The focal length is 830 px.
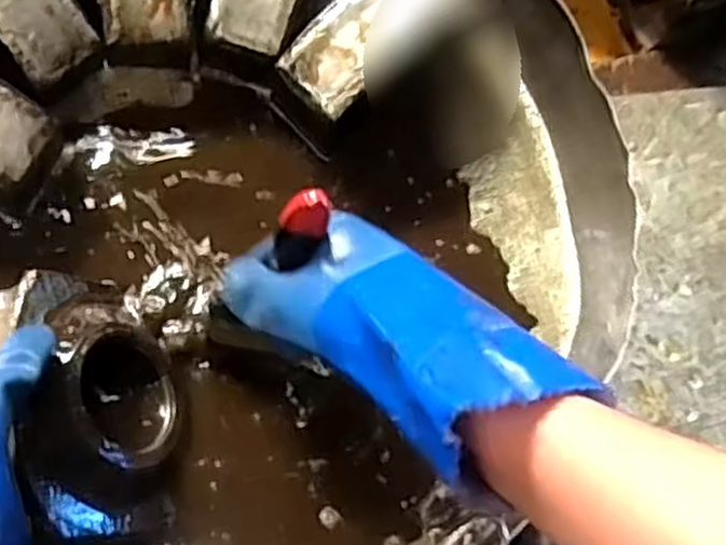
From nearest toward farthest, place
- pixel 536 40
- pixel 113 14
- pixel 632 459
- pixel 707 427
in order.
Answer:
pixel 632 459 < pixel 113 14 < pixel 536 40 < pixel 707 427

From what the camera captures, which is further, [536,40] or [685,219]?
[685,219]

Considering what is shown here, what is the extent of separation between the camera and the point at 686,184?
1079 millimetres

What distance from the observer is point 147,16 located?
0.562 meters

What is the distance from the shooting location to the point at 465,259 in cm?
62.4

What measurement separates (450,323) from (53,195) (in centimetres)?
30.8

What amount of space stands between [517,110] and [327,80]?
17.3cm

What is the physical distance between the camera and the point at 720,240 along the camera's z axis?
1.065 m

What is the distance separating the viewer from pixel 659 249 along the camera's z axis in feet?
3.423

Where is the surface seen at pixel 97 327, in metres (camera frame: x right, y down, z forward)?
(-0.163, 0.034, 0.492)

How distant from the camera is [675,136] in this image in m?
1.091

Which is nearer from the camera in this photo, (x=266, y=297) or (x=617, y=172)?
(x=266, y=297)

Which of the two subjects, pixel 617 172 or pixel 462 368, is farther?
pixel 617 172

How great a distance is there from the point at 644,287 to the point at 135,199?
0.667m

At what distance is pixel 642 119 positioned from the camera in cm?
108.5

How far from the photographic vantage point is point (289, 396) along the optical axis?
1.823ft

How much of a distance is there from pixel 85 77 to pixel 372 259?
27.5cm

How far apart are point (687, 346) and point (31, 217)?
75.5 cm

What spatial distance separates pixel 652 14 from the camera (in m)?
1.119

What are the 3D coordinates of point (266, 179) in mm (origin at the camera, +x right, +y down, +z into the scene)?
(-72, -68, 605)

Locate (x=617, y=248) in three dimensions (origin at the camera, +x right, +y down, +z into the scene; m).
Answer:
(0.166, -0.016, 0.589)

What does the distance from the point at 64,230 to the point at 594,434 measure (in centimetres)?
36.3

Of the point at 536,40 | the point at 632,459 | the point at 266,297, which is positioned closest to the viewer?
the point at 632,459
